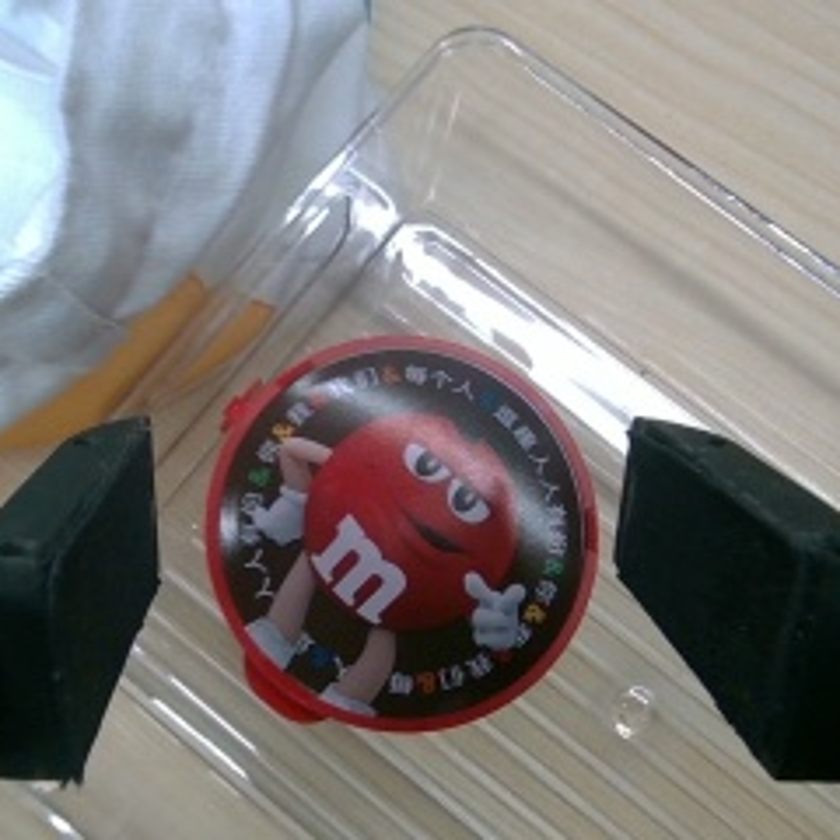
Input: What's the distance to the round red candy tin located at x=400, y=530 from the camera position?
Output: 12.1 centimetres.
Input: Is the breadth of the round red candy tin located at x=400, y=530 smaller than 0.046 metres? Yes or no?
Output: No.
